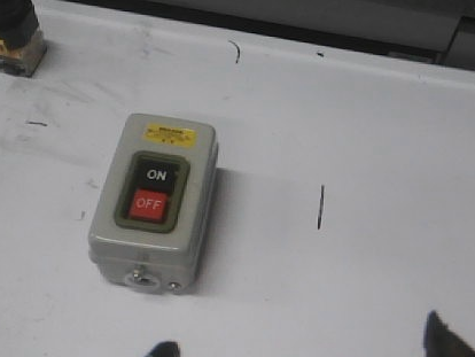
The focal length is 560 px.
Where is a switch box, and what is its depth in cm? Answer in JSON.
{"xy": [150, 219], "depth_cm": 30.8}
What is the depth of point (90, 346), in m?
0.32
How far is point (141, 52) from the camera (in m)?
0.45
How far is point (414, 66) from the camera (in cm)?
48.0
